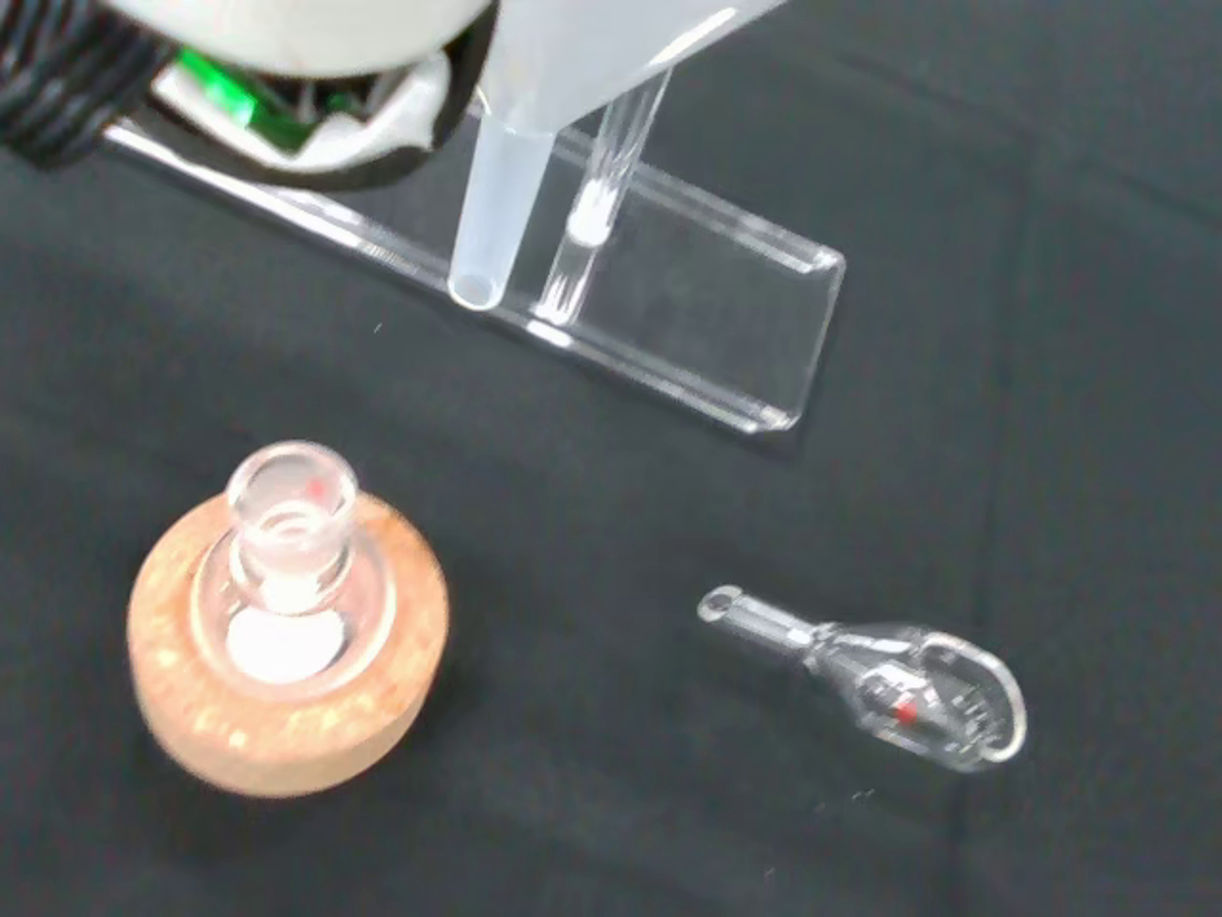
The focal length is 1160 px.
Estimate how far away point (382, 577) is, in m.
0.30
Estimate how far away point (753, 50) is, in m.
0.55
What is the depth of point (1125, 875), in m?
0.37
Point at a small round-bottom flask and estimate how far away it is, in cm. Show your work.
Position in the image: (287, 616)
Endpoints: (168, 751), (400, 518)
Span in pixels = sqrt((400 - 168)^2 + (751 - 518)^2) = 329 px
True span ≈ 8.3 cm
Distance = focal length * true span / span in pixels = 1160 * 8.3 / 329 = 29.3 cm
